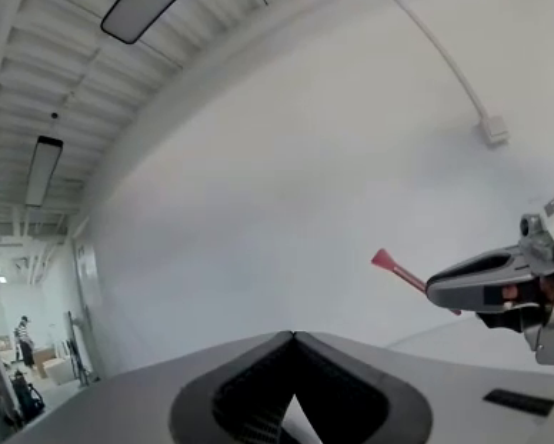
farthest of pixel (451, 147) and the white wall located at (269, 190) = white wall located at (269, 190)
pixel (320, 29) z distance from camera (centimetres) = 81.1
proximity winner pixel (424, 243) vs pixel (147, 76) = pixel (424, 243)
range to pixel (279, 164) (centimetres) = 88.2
